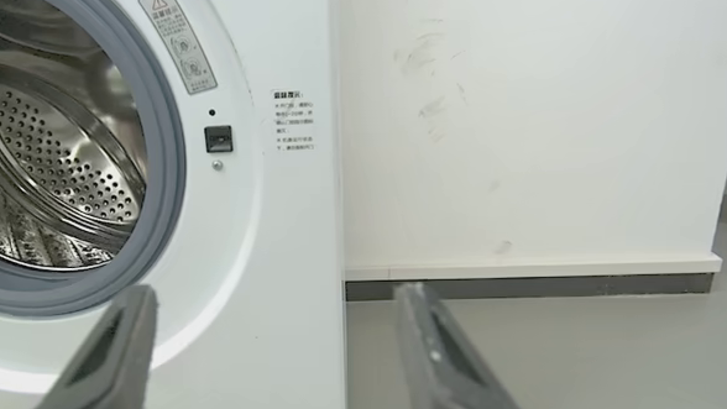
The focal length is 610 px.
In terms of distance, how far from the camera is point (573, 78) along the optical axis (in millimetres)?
1075

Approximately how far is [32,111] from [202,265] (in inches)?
19.78

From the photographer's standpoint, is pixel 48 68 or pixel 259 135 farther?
pixel 48 68

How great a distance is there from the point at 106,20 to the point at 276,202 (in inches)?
7.57

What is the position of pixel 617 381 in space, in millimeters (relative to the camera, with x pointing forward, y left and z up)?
(969, -379, -268)

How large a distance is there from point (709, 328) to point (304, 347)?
0.844 m

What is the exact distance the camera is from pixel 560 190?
44.97 inches

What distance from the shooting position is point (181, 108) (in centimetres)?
49.2

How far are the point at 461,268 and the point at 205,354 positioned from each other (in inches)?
28.10

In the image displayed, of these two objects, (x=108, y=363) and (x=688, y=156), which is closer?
(x=108, y=363)

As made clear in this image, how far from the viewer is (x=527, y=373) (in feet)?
3.233

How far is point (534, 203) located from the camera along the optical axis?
3.770ft

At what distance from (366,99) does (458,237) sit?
30.7 cm

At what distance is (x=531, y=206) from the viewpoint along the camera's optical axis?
115.0 cm

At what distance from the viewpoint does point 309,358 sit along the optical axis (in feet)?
1.830

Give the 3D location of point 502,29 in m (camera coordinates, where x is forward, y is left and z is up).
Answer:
(1.046, -0.211, 0.275)

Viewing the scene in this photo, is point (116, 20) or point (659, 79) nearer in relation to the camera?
point (116, 20)

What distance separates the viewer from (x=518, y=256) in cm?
118.2

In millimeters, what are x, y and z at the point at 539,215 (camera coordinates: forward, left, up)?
(1158, -306, -22)

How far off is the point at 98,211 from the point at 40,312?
380 mm

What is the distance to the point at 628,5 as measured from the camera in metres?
1.040

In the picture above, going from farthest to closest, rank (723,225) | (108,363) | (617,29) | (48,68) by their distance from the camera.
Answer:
(723,225) > (617,29) > (48,68) > (108,363)

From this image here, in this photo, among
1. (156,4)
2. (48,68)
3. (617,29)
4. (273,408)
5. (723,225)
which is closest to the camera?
(156,4)
